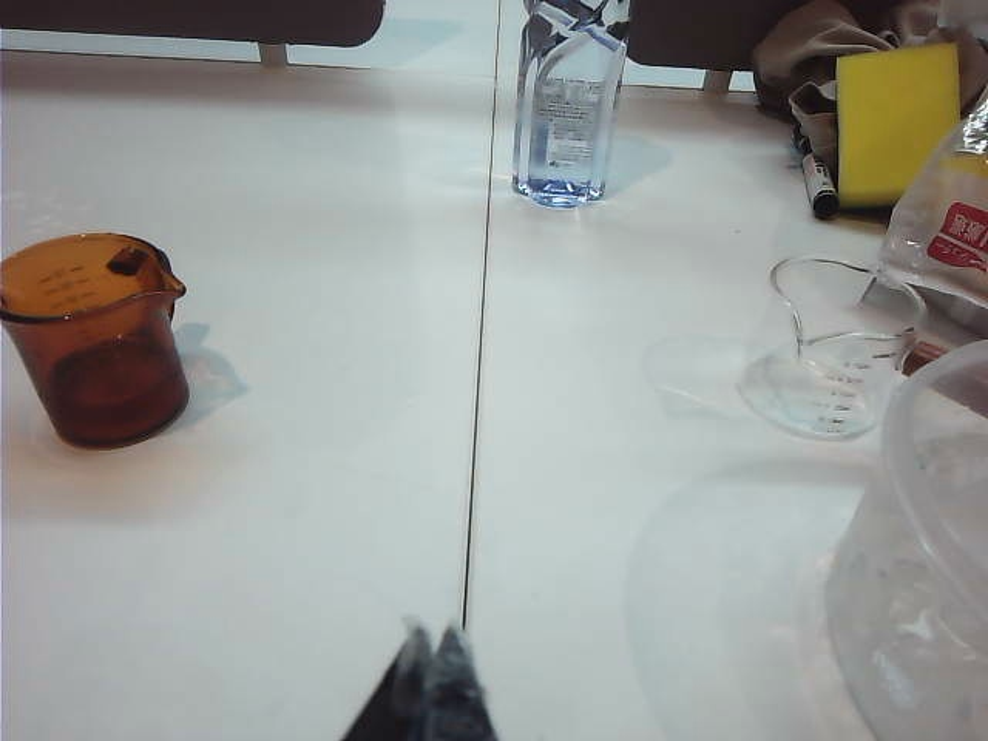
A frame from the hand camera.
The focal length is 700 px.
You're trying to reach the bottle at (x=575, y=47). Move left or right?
right
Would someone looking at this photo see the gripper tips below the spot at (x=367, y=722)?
no
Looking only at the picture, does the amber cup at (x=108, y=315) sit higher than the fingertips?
yes
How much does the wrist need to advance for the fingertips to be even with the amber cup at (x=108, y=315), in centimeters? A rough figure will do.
15
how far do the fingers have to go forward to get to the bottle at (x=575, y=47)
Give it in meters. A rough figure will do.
0.36
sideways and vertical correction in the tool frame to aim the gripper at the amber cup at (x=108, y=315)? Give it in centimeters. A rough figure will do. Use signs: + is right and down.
(-13, 3)
